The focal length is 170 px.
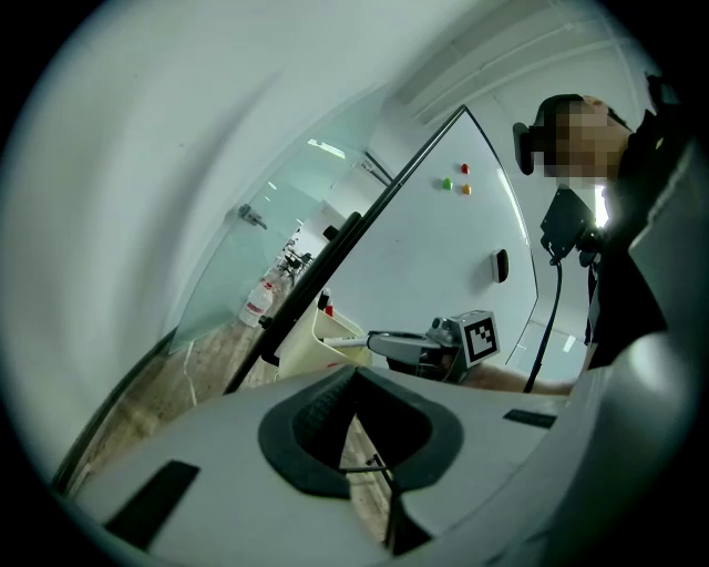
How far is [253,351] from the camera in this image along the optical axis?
0.895 ft

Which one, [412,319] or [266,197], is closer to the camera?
[412,319]

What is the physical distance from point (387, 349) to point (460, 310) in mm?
351

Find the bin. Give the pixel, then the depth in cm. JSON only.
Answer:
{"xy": [316, 344], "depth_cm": 20.6}

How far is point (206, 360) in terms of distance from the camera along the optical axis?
0.92 metres

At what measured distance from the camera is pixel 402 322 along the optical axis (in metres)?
0.38

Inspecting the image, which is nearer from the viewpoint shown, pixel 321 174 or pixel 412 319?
pixel 412 319

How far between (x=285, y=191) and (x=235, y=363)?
1.36 meters

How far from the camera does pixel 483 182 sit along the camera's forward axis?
396mm

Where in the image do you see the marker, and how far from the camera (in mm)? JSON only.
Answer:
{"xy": [347, 342], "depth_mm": 241}

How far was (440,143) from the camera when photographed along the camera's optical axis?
1.056 ft

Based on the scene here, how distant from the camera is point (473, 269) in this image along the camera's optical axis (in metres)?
0.44

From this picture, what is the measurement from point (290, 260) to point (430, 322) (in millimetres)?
3133

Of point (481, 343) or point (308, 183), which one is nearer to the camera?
point (481, 343)

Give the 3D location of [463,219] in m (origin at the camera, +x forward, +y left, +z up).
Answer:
(0.387, -0.292, 0.167)

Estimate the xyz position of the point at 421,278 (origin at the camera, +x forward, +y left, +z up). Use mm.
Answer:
(371, -154, 8)

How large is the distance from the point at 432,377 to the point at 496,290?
0.51 meters

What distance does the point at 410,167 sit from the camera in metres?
0.31

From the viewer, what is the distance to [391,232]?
1.062ft
